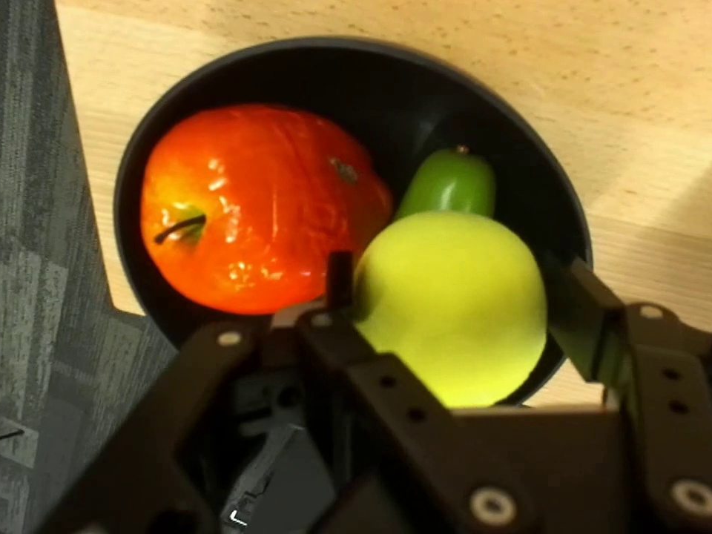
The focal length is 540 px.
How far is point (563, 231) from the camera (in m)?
0.176
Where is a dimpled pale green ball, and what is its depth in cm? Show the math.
Position in the image: (450, 308)
Endpoints: (376, 237), (535, 363)
Span in pixels = sqrt((535 - 376)^2 + (363 - 237)^2) = 203 px
Physical span ≈ 5.8 cm
Distance from the camera = focal length * physical span / span in pixels = 540 * 5.8 / 203 = 15.4 cm
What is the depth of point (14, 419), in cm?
202.1
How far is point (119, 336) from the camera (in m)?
1.667
